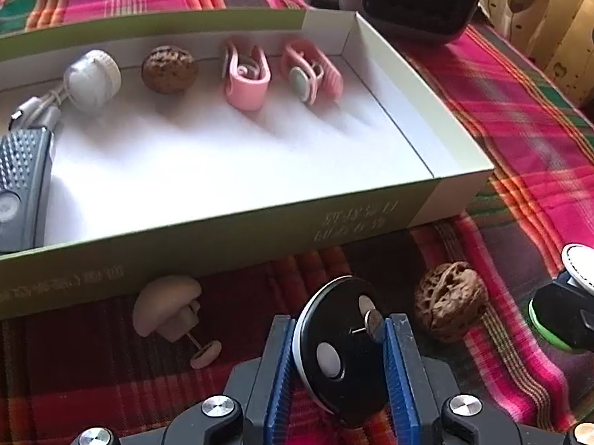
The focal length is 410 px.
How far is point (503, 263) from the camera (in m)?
0.197
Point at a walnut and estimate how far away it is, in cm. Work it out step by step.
Location: (452, 294)
Endpoints: (423, 275), (474, 323)
Apparent size = sqrt((474 - 423)^2 + (323 - 275)^2) = 70 px
Physical size: about 2.7 cm
Distance = focal length * physical size / apparent size = 410 * 2.7 / 70 = 15.8 cm
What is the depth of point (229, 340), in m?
0.135
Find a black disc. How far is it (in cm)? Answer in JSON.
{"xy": [333, 337], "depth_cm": 11.0}
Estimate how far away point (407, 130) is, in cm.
23.1
